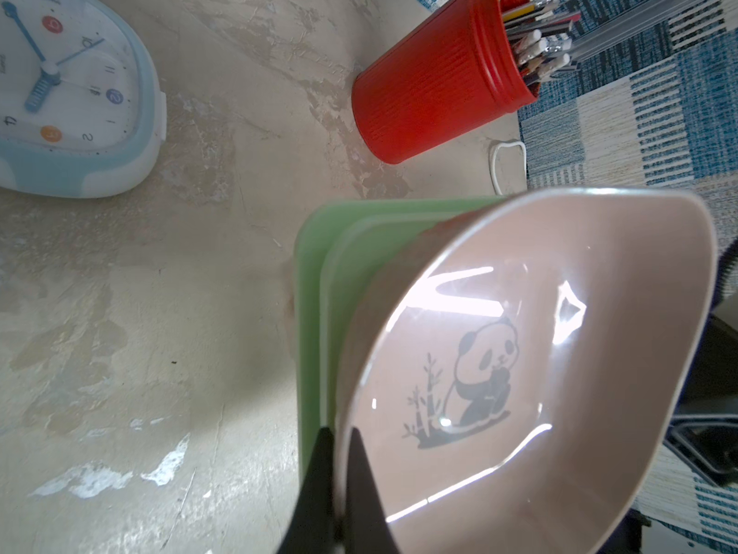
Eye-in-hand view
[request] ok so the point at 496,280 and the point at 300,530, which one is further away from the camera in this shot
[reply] The point at 496,280
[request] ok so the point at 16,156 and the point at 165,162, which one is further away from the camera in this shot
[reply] The point at 165,162
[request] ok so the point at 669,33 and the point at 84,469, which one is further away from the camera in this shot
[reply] The point at 669,33
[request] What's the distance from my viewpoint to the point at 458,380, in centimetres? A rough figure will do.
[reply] 13 centimeters
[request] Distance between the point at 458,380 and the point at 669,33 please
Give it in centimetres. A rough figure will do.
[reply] 86 centimeters
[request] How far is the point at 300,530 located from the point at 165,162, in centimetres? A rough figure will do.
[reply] 22 centimeters
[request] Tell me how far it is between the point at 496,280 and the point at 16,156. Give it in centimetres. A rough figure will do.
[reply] 21 centimeters
